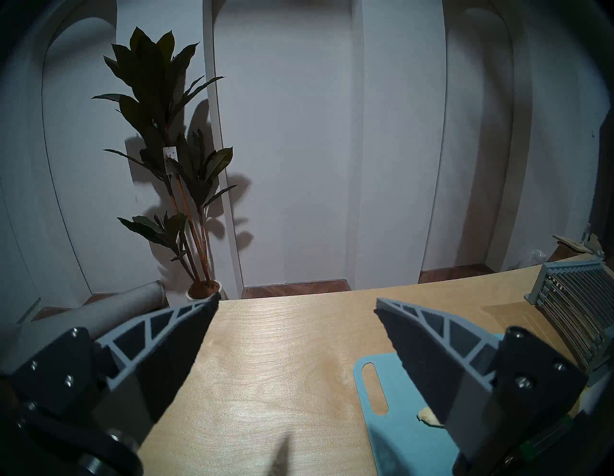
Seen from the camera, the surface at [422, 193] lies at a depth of 55 in.
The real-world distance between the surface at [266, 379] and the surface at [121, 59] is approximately 45 in.
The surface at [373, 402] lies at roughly 10 in from the camera.
